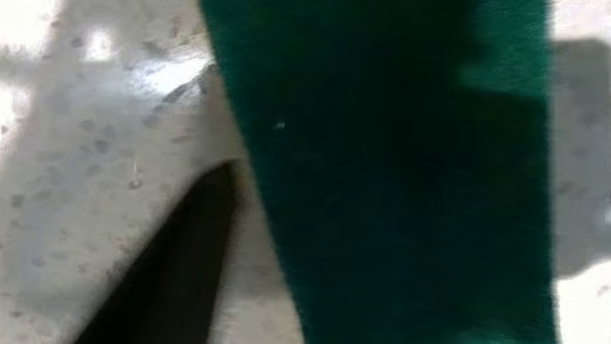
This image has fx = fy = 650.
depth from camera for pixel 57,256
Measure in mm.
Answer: 141 mm.
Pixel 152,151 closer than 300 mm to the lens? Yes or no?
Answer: Yes.
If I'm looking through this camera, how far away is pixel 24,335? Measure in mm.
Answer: 147 mm.
